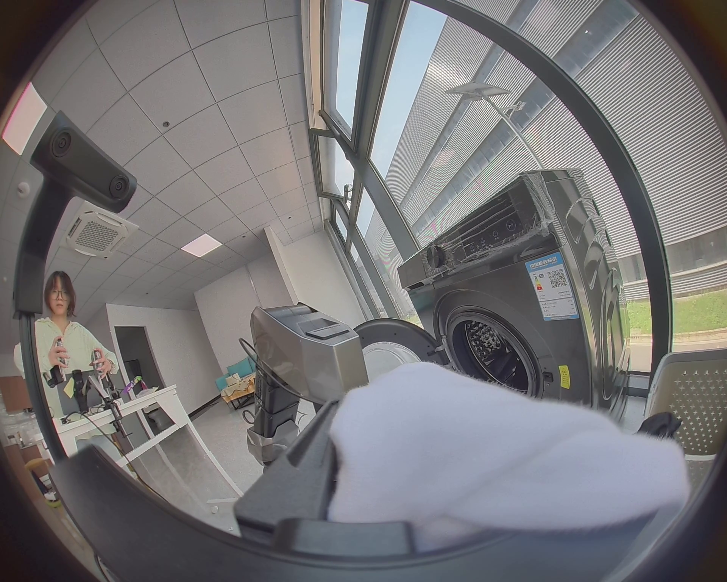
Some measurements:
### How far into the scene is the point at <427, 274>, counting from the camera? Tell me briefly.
The estimated depth of the point at <427, 274> from the camera is 0.56 m.

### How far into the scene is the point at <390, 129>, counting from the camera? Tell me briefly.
The estimated depth of the point at <390, 129> from the camera is 1.24 m.

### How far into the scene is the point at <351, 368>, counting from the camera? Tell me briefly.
The estimated depth of the point at <351, 368> from the camera is 0.20 m.

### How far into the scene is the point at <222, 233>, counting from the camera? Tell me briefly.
The estimated depth of the point at <222, 233> from the camera is 3.13 m.

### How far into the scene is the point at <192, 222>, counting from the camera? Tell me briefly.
The estimated depth of the point at <192, 222> from the camera is 2.41 m.

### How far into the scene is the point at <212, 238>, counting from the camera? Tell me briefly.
The estimated depth of the point at <212, 238> from the camera is 3.06 m.

